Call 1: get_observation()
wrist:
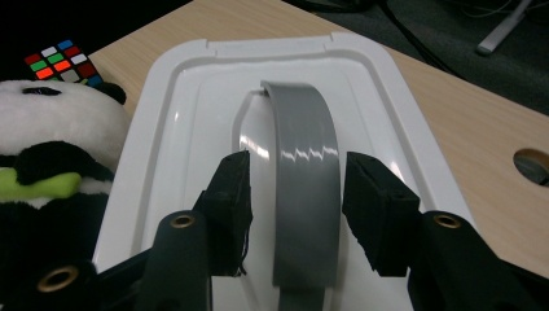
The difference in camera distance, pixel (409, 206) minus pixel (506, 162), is -22.8 centimetres.
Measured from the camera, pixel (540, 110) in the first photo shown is 118.4 centimetres away.
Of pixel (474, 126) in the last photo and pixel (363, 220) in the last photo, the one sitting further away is pixel (474, 126) in the last photo.
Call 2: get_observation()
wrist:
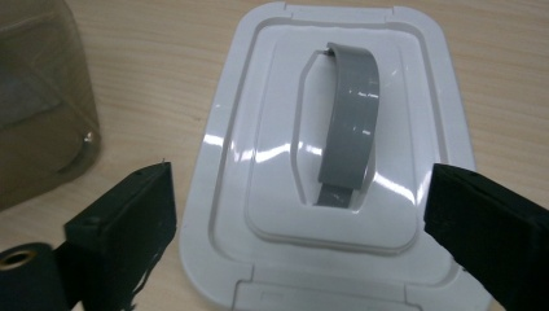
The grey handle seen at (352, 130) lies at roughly 15.2 centimetres from the camera.
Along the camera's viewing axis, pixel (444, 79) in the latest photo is 20.3 centimetres out.
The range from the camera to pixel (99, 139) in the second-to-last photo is 22.6 centimetres.
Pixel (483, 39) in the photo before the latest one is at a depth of 146.0 centimetres.
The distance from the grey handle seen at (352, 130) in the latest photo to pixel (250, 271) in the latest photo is 9.3 centimetres.
